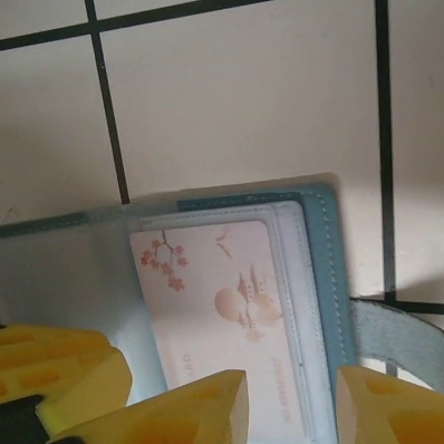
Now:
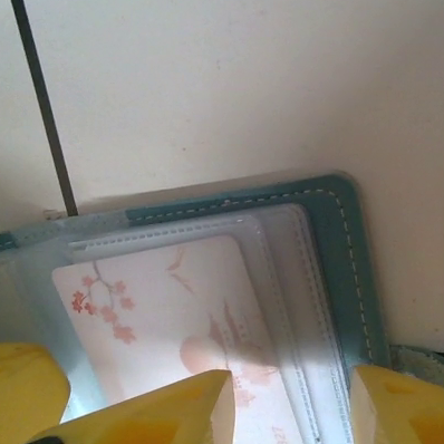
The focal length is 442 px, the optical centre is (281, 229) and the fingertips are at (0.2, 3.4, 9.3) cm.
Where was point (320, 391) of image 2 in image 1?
[303, 333]
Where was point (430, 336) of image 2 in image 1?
[372, 288]
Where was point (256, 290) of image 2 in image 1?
[273, 258]
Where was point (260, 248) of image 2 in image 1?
[269, 230]
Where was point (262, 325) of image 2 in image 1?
[275, 283]
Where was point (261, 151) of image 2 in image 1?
[260, 166]
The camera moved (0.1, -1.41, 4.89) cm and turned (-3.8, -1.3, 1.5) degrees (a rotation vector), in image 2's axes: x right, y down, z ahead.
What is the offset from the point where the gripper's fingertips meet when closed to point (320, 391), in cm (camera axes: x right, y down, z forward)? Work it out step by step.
In image 1: (303, 333)
Lens distortion: small
With the camera's turn undone = (303, 333) rotated by (3.8, 1.3, -1.5) degrees = (315, 302)
Disparity in y = 302 − 391 = -89 px
Pixels from centre = 302 − 229 = 73 px
Depth = (focal length × move down − pixels from centre × move ahead) / disparity = (442 × (-1.41) − 73 × 4.89) / (-89) = (-623.22 − 356.97) / (-89) = -980.19 / (-89) = 11.0 cm
Right of the camera = (x − centre x) × depth / focal length = (320 − 281) × 11.0 / 442 = 1.0 cm
Down from the camera = (y − centre y) × depth / focal length = (391 − 229) × 11.0 / 442 = 4.0 cm
From the fingertips = (right, down, depth) − fingertips = (1.0, 4.0, 11.0) − (0.2, 3.4, 9.3) = (0.8, 0.6, 1.7) cm
Would closing now pinch that exact spot? maybe
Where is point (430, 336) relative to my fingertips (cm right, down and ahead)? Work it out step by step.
In image 1: (372, 288)
Lens distortion: small
With the camera's turn undone = (372, 288) rotated by (3.8, 1.3, -1.5) degrees = (383, 256)
Disparity in y = 256 − 336 = -80 px
Pixels from centre = 256 − 229 = 27 px
Depth = (focal length × move down − pixels from centre × move ahead) / disparity = (442 × (-1.41) − 27 × 4.89) / (-80) = (-623.22 − 132.03) / (-80) = -755.25 / (-80) = 9.4 cm
Right of the camera = (x − centre x) × depth / focal length = (430 − 281) × 9.4 / 442 = 3.2 cm
Down from the camera = (y − centre y) × depth / focal length = (336 − 229) × 9.4 / 442 = 2.3 cm
From the fingertips = (right, down, depth) − fingertips = (3.2, 2.3, 9.4) − (0.2, 3.4, 9.3) = (3.0, -1.1, 0.1) cm
Would closing now pinch that exact spot? maybe
